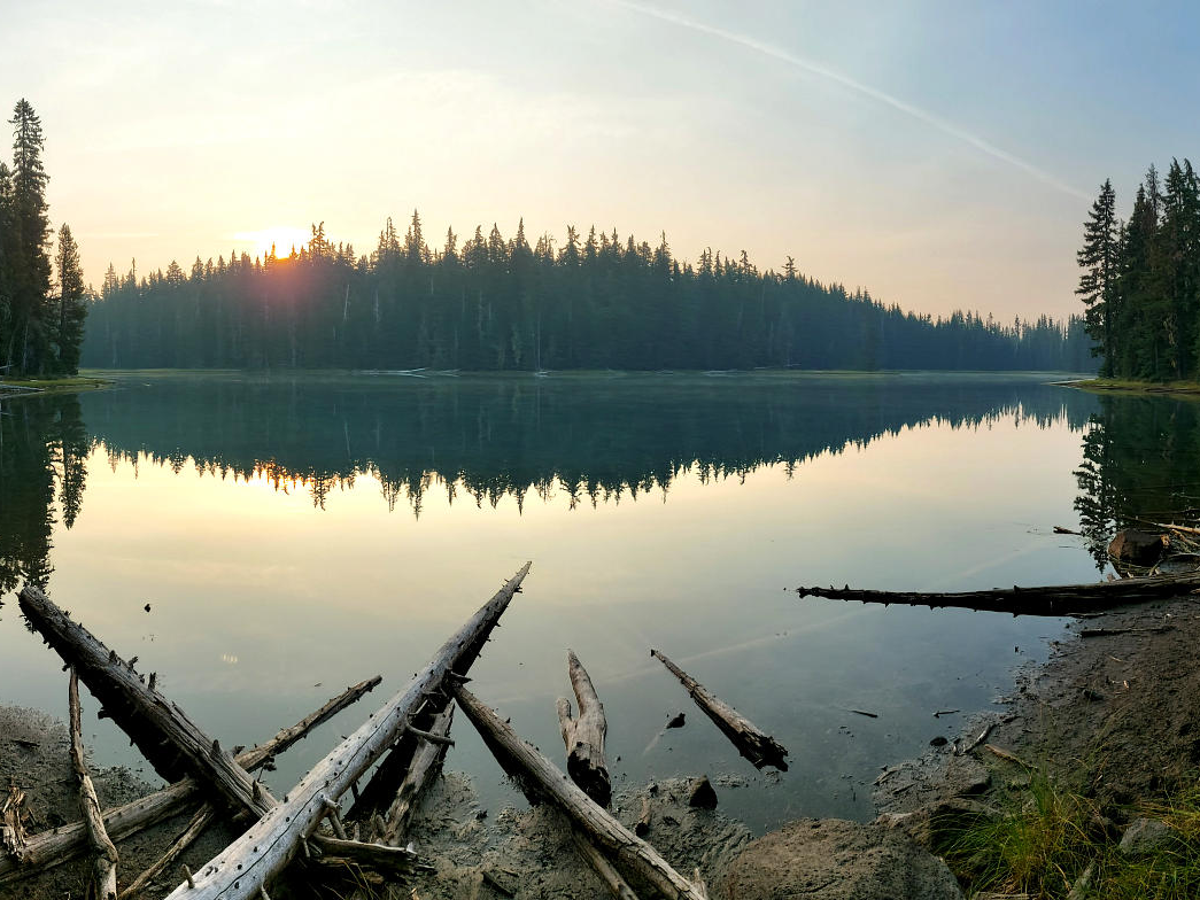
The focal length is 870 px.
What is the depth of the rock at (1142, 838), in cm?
509.4
